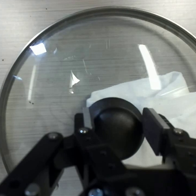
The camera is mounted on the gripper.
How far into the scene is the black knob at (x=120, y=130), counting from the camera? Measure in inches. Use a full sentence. The black knob at (x=120, y=130) is at a depth of 6.8 in.
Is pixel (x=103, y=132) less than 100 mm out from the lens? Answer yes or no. No.
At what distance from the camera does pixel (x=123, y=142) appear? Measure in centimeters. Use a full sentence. From where the picture was taken, pixel (x=123, y=142) is about 17.3 cm away.
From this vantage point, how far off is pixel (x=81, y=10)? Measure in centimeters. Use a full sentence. The camera is separated from pixel (x=81, y=10) by 22.0 cm.
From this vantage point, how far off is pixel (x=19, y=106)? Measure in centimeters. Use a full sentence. Pixel (x=19, y=106) has a depth from the camera of 22.3 cm.
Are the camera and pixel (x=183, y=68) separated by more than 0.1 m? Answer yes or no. Yes.
